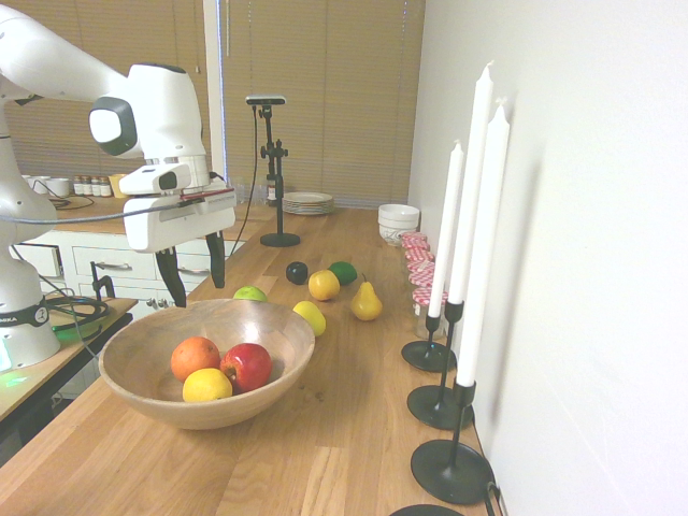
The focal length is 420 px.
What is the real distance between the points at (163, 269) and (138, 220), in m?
0.091
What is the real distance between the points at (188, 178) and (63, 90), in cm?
32.5
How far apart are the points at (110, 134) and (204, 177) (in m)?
0.141
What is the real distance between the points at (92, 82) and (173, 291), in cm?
40.7
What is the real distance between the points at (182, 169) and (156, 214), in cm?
7.3
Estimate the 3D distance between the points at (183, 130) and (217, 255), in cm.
20.8
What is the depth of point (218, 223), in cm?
69.2
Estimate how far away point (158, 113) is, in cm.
57.2
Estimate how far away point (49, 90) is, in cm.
70.2
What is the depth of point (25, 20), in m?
0.682
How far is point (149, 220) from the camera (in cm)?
56.0
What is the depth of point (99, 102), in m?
0.600
